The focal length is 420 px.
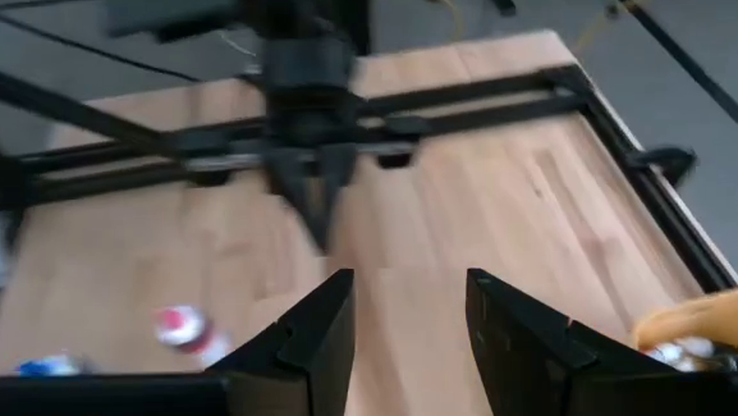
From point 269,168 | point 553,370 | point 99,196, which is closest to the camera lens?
point 553,370

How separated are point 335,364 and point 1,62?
2.62 meters

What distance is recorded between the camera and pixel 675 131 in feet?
5.47

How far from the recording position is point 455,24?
6.956 ft

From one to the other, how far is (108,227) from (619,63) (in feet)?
7.15

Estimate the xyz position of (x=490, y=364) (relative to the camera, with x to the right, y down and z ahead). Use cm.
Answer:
(2.6, 3.3, 8.6)

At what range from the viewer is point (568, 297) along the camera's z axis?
414mm

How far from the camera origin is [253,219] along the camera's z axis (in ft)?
1.59

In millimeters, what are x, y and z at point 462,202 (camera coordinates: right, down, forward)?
(110, -6, 484)

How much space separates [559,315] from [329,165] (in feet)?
0.80

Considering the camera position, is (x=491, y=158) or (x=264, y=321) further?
(x=491, y=158)

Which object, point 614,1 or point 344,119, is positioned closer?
point 344,119

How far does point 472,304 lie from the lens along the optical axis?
0.10 meters

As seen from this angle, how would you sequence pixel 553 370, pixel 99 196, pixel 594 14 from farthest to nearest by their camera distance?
pixel 594 14
pixel 99 196
pixel 553 370

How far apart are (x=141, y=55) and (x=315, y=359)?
86.88 inches

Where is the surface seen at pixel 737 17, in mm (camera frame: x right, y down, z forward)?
(1873, -970, 2072)

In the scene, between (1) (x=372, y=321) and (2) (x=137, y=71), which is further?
(2) (x=137, y=71)

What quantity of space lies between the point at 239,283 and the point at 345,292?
0.38 m

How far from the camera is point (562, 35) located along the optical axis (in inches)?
80.91

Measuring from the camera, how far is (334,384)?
77 millimetres

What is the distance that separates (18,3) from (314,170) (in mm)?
2686

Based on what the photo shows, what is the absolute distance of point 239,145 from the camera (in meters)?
0.31

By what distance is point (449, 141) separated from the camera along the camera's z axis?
21.26 inches
